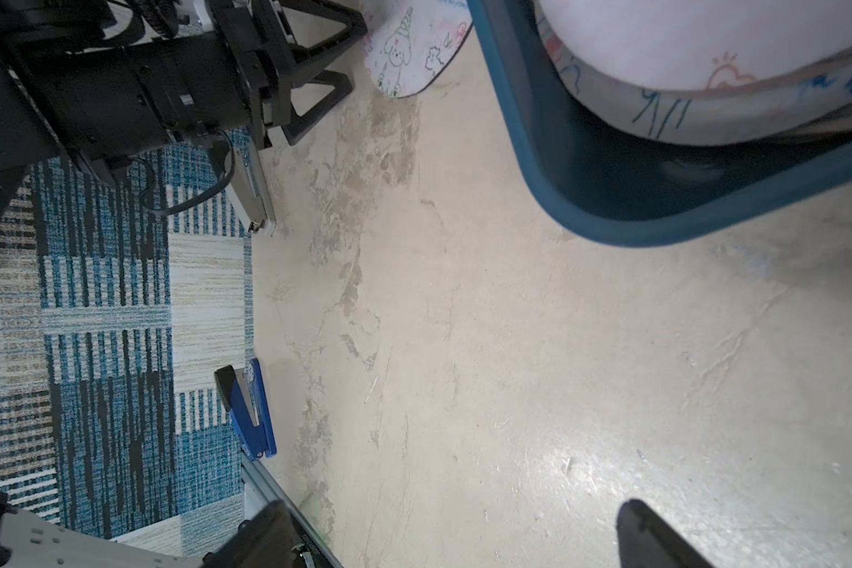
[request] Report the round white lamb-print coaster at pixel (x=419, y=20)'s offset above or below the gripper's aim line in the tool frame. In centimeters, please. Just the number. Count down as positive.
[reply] -15.2
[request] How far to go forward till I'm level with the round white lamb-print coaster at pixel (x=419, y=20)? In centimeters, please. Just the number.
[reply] 29.7
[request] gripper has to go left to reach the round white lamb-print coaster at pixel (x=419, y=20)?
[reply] yes
